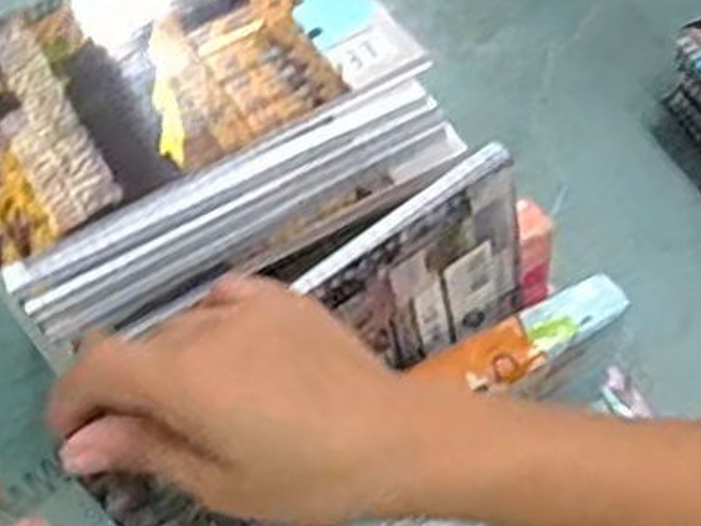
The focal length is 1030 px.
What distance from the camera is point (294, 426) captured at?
0.323 meters

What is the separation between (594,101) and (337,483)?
0.411 metres

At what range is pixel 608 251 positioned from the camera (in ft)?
1.946

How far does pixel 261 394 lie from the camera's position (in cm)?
32.6

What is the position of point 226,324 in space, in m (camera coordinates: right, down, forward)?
(-0.040, 0.019, 0.341)

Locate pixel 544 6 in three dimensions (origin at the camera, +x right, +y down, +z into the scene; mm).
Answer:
(135, -179, 701)

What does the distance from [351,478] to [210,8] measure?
279mm

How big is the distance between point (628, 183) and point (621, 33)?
0.127 m

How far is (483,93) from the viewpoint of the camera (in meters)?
0.664

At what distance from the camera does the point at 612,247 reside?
0.594 m

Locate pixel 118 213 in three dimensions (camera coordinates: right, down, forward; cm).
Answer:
(-9.8, -2.2, 44.3)

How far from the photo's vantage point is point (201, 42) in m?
0.496

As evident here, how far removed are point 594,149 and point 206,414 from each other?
1.279 ft

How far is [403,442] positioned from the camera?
0.325m

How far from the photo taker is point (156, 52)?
0.495 metres

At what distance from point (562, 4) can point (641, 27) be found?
0.056m

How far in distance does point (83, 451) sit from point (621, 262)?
1.138ft

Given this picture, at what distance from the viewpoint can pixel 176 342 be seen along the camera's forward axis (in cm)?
33.3
